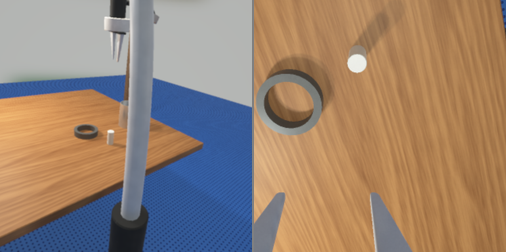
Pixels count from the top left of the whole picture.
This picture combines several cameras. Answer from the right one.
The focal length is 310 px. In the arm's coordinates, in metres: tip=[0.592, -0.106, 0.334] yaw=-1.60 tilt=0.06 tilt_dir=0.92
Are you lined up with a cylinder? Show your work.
Cylinder: pixel (357, 59)
Where the gripper would land: (348, 60)
Error right in the picture: about 0.012 m
Error up in the picture: about 0.002 m
Picture right, in the arm's axes = (cos(yaw), sin(yaw)) = (cos(-1.60), sin(-1.60)) = (-0.029, -1.000)
Picture up, in the arm's axes = (-sin(yaw), cos(yaw)) = (1.000, -0.029)
Move = error right * picture right + error up * picture up = 0.012 * (-0.029, -1.000) + 0.002 * (1.000, -0.029) = (0.002, -0.012) m
New position = tip + move = (0.592, -0.106) + (0.002, -0.012) = (0.594, -0.118) m
Length of the move = sqrt(0.002^2 + (-0.012)^2) = 0.012 m
Lined up (within 0.02 m)? 0.012 < 0.02, so yes
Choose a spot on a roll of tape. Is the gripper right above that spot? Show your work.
Roll of tape: pixel (279, 121)
Where the gripper would land: (348, 60)
Error right in the picture: about -0.110 m
Error up in the picture: about -0.111 m
Picture right, in the arm's axes = (cos(yaw), sin(yaw)) = (cos(-1.60), sin(-1.60)) = (-0.029, -1.000)
Picture up, in the arm's axes = (-sin(yaw), cos(yaw)) = (1.000, -0.029)
Move = error right * picture right + error up * picture up = -0.110 * (-0.029, -1.000) + (-0.111) * (1.000, -0.029) = (-0.108, 0.113) m
New position = tip + move = (0.592, -0.106) + (-0.108, 0.113) = (0.484, 0.007) m
Length of the move = sqrt((-0.108)^2 + 0.113^2) = 0.156 m
Lined up (within 0.02 m)? 0.156 >= 0.02, so no
